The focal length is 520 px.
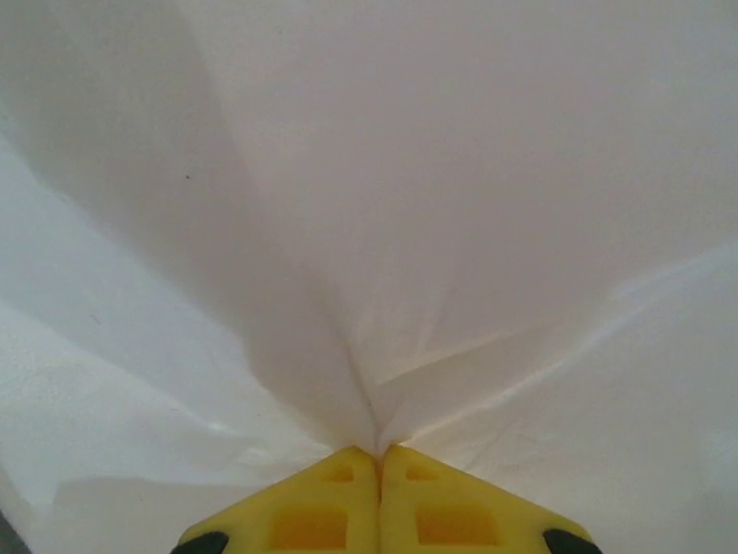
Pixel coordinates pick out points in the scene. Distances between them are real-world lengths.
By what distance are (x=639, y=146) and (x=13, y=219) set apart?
0.467 feet

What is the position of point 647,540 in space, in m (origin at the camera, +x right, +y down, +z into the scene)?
(0.064, 0.061, 0.116)

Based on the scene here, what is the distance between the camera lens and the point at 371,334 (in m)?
0.117

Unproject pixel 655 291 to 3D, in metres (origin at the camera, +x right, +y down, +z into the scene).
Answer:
(0.065, 0.003, 0.114)

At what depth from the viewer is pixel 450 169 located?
0.115 meters

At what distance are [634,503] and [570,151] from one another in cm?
8.2

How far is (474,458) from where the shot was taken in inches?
4.73

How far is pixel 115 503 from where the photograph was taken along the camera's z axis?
0.408ft

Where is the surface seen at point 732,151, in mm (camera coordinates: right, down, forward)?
(78, -27, 107)

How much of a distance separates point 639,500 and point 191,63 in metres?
0.144

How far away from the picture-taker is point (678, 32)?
0.106m

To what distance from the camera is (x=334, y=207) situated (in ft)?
0.384

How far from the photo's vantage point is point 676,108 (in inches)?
4.24

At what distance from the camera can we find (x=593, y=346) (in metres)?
0.116

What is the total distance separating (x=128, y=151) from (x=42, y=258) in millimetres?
32

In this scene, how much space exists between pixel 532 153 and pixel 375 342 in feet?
0.180

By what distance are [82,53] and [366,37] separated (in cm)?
6.5

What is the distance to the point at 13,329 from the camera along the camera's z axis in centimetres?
12.3
